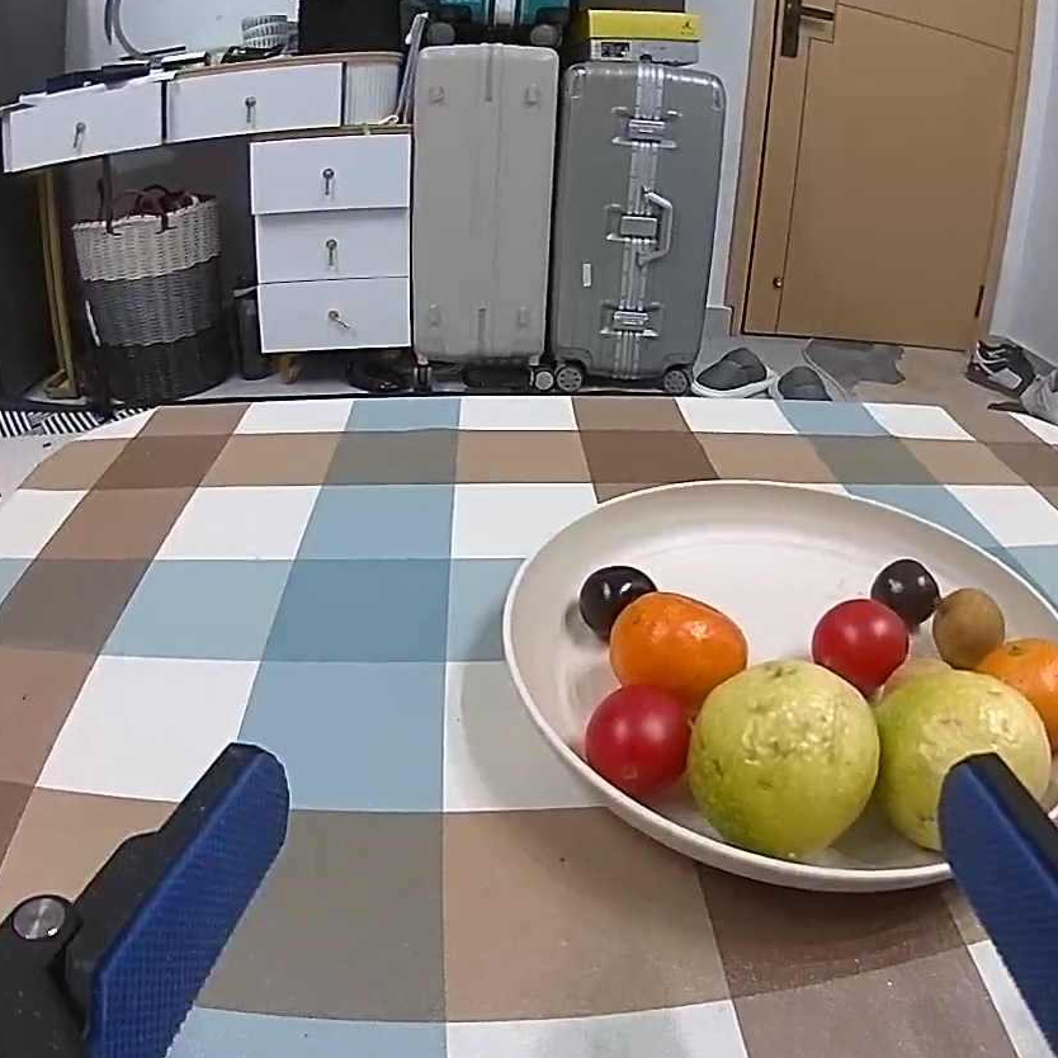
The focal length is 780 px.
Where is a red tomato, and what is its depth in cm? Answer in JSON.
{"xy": [634, 741], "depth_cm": 19.2}
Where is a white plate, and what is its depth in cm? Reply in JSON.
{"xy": [769, 552], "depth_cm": 31.5}
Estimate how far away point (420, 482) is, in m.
0.36
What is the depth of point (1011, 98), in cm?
191.5
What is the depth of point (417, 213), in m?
1.46
